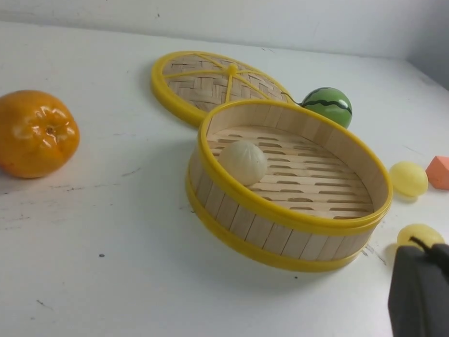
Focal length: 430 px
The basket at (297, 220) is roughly 20 cm across.
